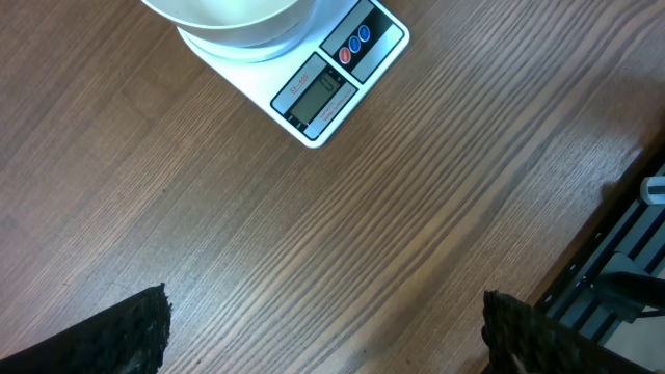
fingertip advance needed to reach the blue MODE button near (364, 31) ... 28.5 centimetres
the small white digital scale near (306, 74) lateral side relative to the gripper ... Left
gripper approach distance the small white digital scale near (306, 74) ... 26.1 centimetres
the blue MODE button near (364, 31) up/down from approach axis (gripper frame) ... 6.5 centimetres up
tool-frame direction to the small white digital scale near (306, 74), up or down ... Up
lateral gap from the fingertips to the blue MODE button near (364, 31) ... 3.0 centimetres right
